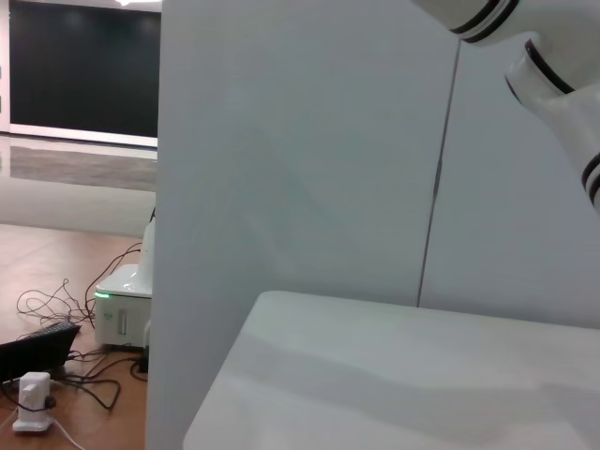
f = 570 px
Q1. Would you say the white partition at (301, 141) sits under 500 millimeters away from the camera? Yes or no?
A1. No

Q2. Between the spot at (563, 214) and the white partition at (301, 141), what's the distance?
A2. About 349 millimeters

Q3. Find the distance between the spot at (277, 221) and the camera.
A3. About 763 millimeters

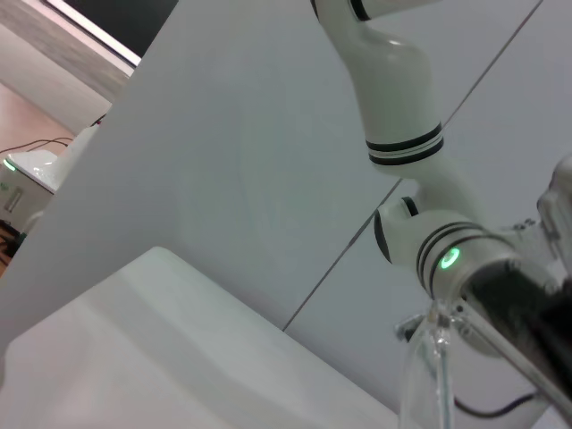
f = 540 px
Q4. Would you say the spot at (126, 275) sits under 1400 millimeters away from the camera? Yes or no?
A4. Yes

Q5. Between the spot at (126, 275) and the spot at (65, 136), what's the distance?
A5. About 2951 millimeters

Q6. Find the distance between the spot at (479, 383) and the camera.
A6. About 770 millimeters

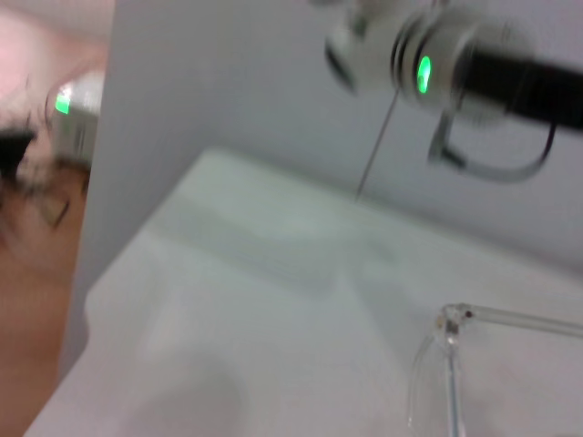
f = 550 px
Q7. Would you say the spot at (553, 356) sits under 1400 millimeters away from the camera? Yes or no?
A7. Yes

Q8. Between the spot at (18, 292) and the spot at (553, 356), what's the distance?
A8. About 1372 millimeters

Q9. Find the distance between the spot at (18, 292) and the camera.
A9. About 1505 millimeters

